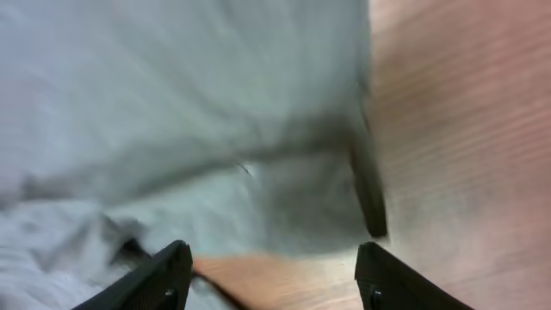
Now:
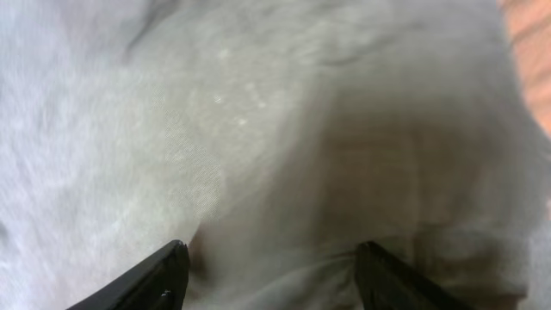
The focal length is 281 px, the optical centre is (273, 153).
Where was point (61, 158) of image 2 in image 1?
out of view
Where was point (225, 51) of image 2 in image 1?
out of view
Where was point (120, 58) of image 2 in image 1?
out of view
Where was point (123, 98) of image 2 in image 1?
out of view
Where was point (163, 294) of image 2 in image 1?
on the gripper
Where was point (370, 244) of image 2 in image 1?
on the gripper
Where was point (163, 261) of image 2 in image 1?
on the gripper
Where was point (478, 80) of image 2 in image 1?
out of view
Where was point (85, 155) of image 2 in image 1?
out of view
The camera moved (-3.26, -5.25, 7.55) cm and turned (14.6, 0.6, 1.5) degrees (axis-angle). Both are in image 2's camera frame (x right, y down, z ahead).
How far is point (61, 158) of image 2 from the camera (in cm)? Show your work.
Same point in image 1: out of view, so can't triangulate
Depth ≈ 11.9 cm
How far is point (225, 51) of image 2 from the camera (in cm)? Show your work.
Same point in image 1: out of view, so can't triangulate
Depth ≈ 9.6 cm
